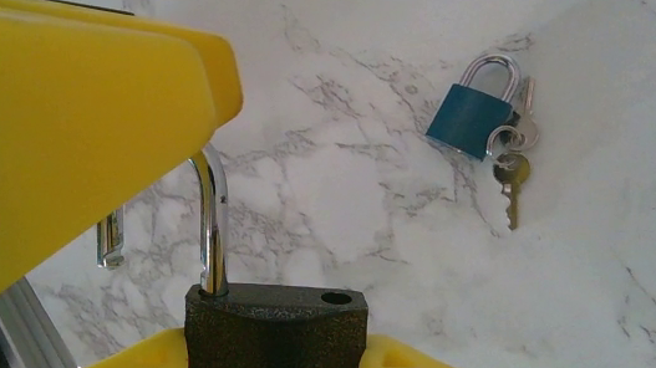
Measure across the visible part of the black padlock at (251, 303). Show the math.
Physical size ~ 3.1 cm
Edges: (185, 300), (367, 309)
Size in the image = sqrt((367 - 185)**2 + (309 - 300)**2) = 182 px
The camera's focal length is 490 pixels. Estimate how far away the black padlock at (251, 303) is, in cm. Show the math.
Depth = focal length * physical size / size in the image = 490 * 3.1 / 182 = 8.3 cm
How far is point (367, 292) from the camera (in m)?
0.21
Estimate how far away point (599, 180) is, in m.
0.18
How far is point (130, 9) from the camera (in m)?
0.32
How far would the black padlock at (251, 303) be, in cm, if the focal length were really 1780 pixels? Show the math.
Depth = focal length * physical size / size in the image = 1780 * 3.1 / 182 = 30.3 cm
